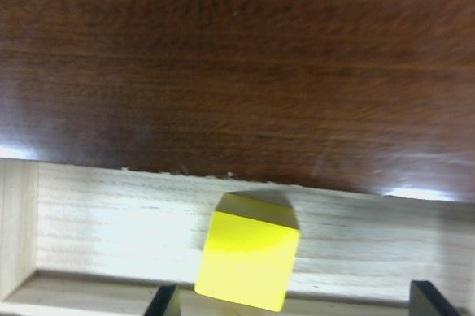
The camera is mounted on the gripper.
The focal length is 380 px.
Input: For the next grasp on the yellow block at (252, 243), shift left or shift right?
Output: left
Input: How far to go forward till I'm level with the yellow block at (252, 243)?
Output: I'd say 0.053 m.
